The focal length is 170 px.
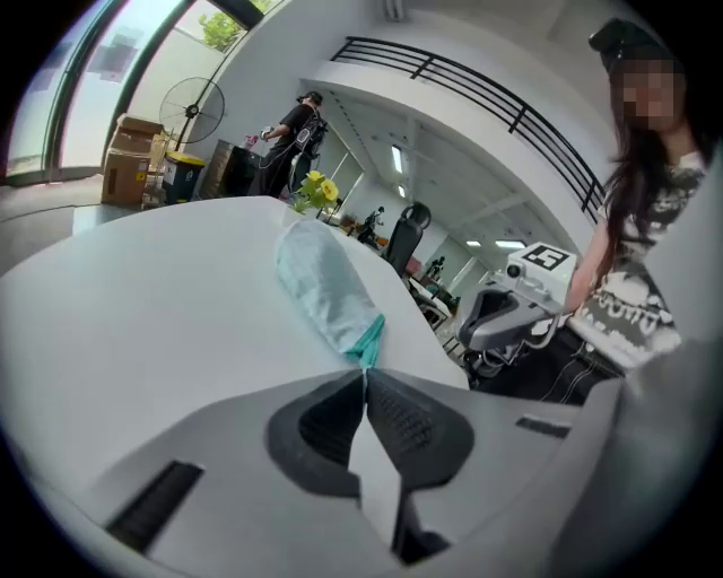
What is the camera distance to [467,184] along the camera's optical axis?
2774 mm

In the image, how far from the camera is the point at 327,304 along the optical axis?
201mm

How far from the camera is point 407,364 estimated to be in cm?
23.4

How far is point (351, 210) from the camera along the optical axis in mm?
5279

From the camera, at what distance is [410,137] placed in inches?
89.03

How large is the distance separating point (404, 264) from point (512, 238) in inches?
155.73

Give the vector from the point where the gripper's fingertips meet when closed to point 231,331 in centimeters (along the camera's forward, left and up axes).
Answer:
(1.2, 12.0, 1.5)

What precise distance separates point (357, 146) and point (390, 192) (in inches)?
67.79

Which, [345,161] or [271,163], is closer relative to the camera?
[271,163]

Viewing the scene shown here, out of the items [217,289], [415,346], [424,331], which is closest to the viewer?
[217,289]

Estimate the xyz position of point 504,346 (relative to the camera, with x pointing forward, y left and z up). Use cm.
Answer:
(13.3, -14.0, -5.9)

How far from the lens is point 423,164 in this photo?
3.260 metres

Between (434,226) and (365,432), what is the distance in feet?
19.083

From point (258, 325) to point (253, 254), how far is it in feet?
0.442

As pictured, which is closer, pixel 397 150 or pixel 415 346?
pixel 415 346

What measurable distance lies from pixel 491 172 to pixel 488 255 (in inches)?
132.51

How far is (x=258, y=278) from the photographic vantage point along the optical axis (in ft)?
0.643

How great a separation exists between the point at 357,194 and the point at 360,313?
5.785 meters

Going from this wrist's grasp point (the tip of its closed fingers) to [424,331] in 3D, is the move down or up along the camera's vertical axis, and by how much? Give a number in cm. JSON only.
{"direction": "down", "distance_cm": 5.1}

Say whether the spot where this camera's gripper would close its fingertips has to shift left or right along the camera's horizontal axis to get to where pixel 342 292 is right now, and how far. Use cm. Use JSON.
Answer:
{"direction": "left", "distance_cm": 3.3}

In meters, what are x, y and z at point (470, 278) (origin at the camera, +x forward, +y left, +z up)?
(5.012, -3.538, 0.265)

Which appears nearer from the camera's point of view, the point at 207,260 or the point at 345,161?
the point at 207,260

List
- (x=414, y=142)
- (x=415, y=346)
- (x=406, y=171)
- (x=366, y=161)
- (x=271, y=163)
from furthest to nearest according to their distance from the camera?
(x=366, y=161) > (x=406, y=171) > (x=414, y=142) > (x=271, y=163) > (x=415, y=346)

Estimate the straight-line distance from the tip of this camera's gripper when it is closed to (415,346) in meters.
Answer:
0.211

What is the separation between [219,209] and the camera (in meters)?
0.266

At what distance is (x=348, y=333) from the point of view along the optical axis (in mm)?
203

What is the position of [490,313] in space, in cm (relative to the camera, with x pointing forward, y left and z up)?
(18.1, -16.0, -3.4)
